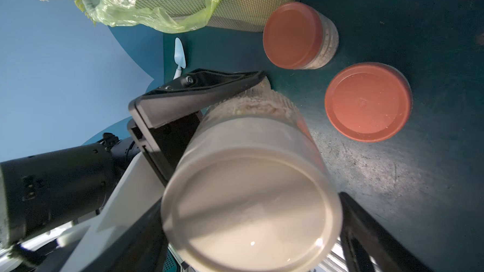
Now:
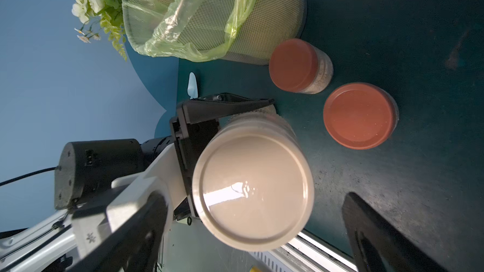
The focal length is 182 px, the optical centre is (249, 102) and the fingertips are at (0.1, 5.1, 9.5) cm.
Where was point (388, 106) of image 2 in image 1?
[404, 94]
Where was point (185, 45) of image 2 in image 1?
[153, 11]
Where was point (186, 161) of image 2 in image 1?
[163, 170]
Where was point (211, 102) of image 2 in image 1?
[177, 93]
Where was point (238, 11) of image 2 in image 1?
out of view
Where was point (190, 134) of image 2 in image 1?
[158, 141]
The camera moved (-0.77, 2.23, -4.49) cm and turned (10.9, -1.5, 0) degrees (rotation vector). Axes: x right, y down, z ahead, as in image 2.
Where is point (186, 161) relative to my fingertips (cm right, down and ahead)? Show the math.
Match in image 1: (163, 170)
Lens distortion: small
Without the rotation = (163, 170) rotated by (-10.9, 1.5, 0) degrees = (161, 212)
Parallax in y = 212 − 161 = 51 px
Pixels from centre = 212 − 102 = 110 px
Depth = (focal length × move down − pixels from centre × move ahead) / parallax = (182 × 2.23 − 110 × (-4.49)) / 51 = (405.86 − (-493.9)) / 51 = 899.76 / 51 = 17.6 cm
Right of the camera ≈ -6.1 cm
Down from the camera ≈ 5.3 cm
From the fingertips = (right, down, depth) − fingertips = (-6.1, 5.3, 17.6) − (0.1, 5.1, 9.5) = (-6.2, 0.2, 8.1) cm
Between the fingers? no
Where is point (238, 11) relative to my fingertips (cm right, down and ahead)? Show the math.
Match in image 1: out of view, so can't triangulate
Depth ≈ 24.0 cm
Right of the camera ≈ -1.5 cm
Down from the camera ≈ -11.1 cm
From the fingertips = (right, down, depth) − fingertips = (-1.5, -11.1, 24.0) − (0.1, 5.1, 9.5) = (-1.6, -16.2, 14.5) cm
Between the fingers? no
